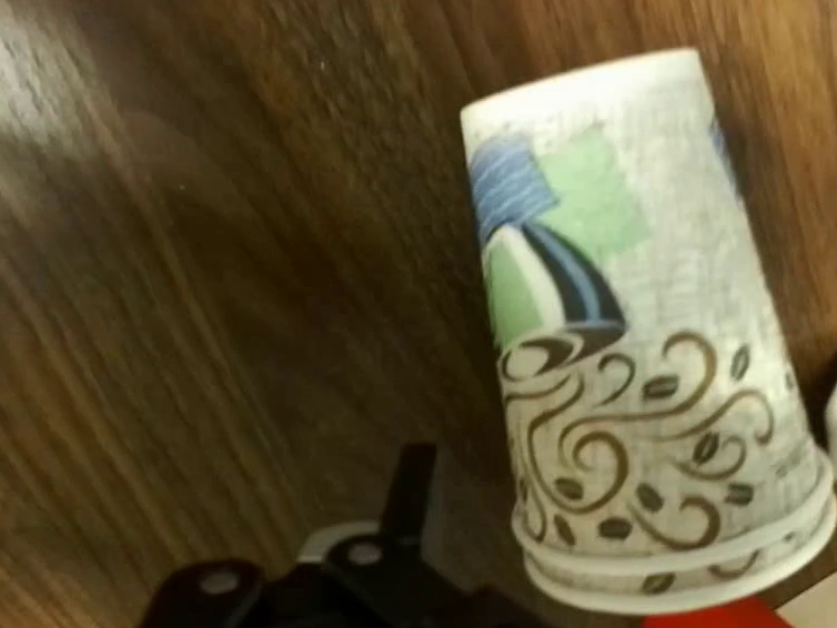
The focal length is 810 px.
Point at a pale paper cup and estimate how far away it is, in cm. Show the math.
Pixel: (672, 473)
Opposite edges: (544, 79), (698, 587)
Size in the image = √((698 − 544)² + (587 − 79)²) = 531 px
Real size ≈ 11.3 cm
Depth = focal length × real size ÷ size in the image = 810 × 11.3 ÷ 531 = 17.2 cm
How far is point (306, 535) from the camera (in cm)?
24.6
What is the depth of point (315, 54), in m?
0.208
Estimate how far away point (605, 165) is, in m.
0.173
